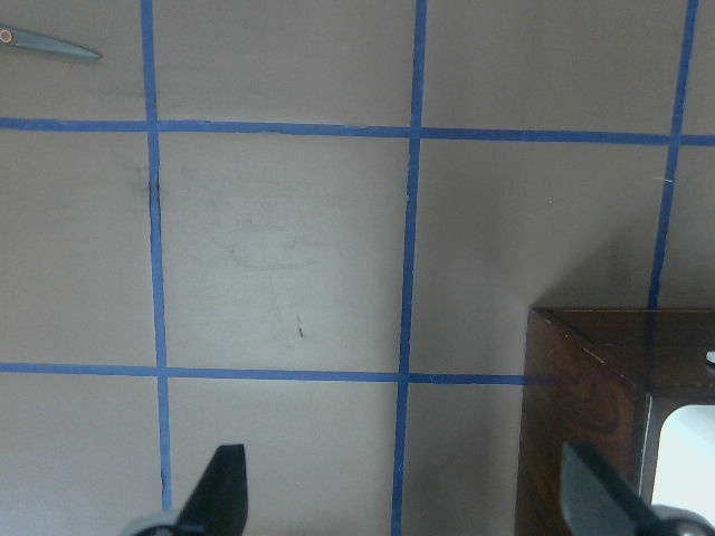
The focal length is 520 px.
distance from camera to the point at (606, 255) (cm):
49.7
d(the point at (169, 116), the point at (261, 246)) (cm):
14.4
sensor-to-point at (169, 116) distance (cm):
47.1
